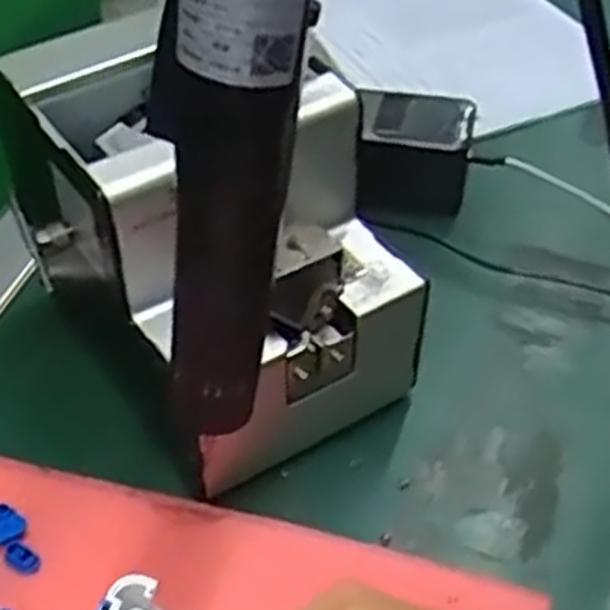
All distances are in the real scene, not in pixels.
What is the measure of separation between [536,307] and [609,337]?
0.137ft

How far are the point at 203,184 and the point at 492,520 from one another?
21.9 cm

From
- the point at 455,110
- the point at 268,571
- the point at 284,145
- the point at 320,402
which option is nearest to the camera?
the point at 284,145

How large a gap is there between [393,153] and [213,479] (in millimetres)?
244

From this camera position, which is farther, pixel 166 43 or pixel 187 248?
pixel 187 248

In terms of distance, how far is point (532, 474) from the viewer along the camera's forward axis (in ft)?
1.461

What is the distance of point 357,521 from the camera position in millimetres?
434

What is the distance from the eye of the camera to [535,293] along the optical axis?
543 millimetres

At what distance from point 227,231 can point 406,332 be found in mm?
149

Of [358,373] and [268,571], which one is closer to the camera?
[268,571]

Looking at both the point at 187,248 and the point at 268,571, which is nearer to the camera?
the point at 187,248

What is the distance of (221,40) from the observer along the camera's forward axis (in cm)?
26.1

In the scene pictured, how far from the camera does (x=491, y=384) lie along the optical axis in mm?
513

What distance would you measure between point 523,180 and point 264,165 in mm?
317

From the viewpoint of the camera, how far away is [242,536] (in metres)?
0.415

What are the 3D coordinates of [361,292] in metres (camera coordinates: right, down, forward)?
(0.025, -0.005, 0.427)

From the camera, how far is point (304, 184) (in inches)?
18.23

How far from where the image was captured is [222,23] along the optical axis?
25.9 centimetres

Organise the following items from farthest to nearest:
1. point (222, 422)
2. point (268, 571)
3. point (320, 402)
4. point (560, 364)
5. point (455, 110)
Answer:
1. point (455, 110)
2. point (560, 364)
3. point (320, 402)
4. point (268, 571)
5. point (222, 422)

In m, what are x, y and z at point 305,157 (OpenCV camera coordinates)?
(0.000, -0.067, 0.450)

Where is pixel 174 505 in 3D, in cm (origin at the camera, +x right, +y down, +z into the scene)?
(-5.9, 9.0, 42.7)

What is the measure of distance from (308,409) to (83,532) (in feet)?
0.379

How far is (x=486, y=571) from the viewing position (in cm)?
41.5
